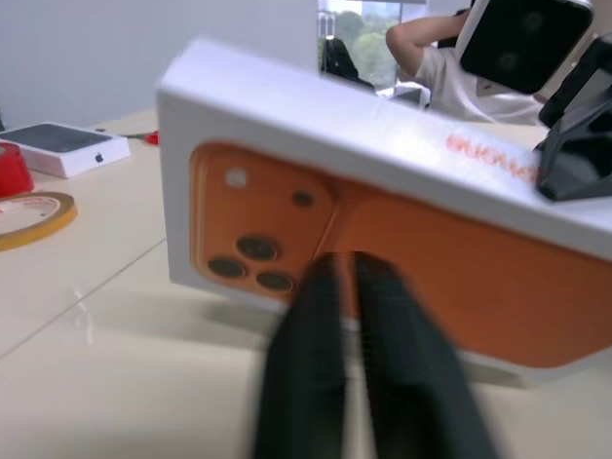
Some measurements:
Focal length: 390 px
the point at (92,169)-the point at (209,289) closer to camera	the point at (209,289)
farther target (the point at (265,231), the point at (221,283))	the point at (221,283)
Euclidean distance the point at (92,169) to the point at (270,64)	0.443 meters
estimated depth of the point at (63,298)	0.255 meters
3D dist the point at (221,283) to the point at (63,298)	0.158 meters
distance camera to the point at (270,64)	0.110 meters
